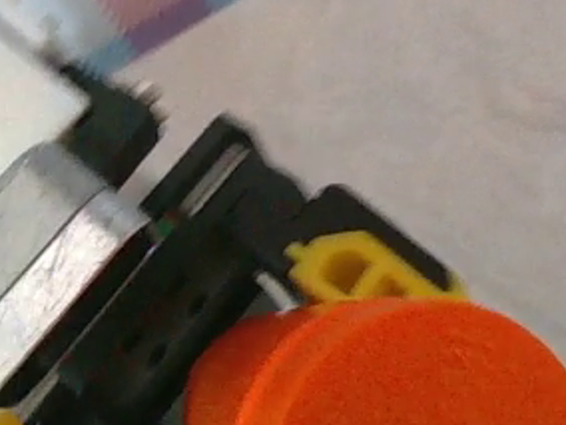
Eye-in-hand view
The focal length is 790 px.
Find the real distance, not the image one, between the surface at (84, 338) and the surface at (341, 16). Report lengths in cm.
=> 50.0
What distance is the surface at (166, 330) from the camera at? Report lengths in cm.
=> 19.9
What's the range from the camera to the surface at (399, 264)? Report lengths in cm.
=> 18.7
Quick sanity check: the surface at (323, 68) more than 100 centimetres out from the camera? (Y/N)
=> N.
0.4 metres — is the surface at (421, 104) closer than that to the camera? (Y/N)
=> N.
